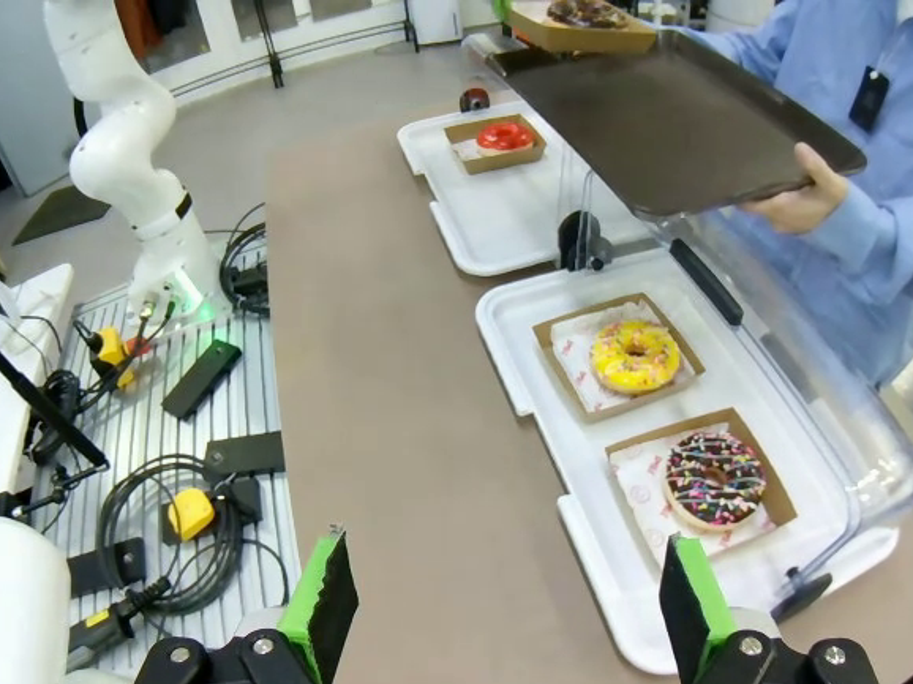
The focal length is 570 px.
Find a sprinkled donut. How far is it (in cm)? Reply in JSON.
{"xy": [716, 481], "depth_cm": 47.6}
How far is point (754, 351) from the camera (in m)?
0.379
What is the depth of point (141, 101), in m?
0.666
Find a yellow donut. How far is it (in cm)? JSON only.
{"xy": [634, 354], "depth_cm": 59.4}
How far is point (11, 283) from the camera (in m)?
2.433
